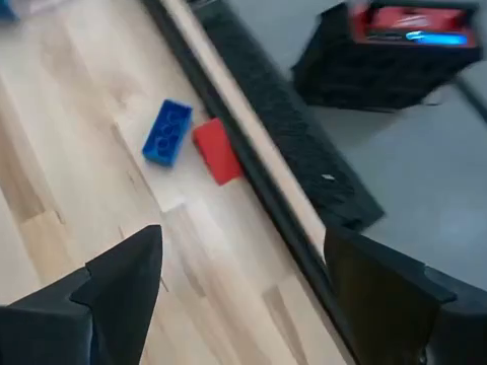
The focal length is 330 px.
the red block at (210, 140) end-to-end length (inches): 2.5
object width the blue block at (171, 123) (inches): 1.3
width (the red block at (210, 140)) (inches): 1.2
